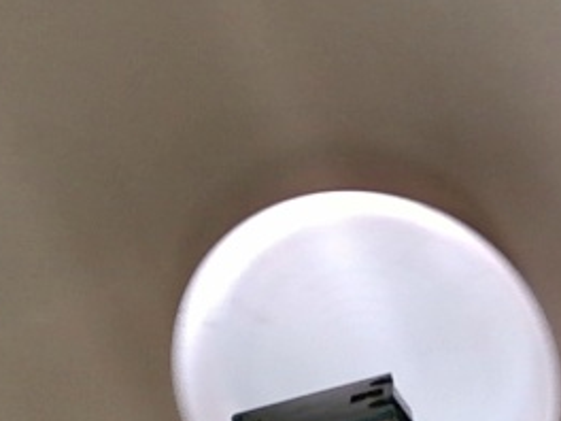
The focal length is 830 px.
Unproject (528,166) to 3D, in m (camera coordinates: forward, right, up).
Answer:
(0.353, 0.109, 0.019)

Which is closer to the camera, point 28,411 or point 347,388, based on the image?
point 347,388

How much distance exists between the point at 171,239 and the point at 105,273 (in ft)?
0.14

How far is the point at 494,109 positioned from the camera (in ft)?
1.16

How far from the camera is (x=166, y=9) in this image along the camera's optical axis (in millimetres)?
398

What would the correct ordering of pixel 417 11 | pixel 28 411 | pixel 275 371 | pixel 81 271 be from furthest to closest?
pixel 28 411 > pixel 81 271 > pixel 275 371 > pixel 417 11

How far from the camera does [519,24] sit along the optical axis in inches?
13.50

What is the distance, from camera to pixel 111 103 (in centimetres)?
41.7

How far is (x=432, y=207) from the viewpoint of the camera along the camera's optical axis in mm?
371

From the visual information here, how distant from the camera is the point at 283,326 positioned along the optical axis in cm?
40.2

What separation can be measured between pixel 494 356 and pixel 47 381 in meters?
0.24

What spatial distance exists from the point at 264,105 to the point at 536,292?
5.99 inches

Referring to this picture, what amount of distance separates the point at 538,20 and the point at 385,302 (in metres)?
0.14

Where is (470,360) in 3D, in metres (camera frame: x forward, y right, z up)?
(0.372, 0.088, -0.070)

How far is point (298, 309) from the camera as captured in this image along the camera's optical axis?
39.8cm

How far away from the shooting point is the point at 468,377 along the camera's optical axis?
0.37 meters

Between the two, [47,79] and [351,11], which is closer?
[351,11]
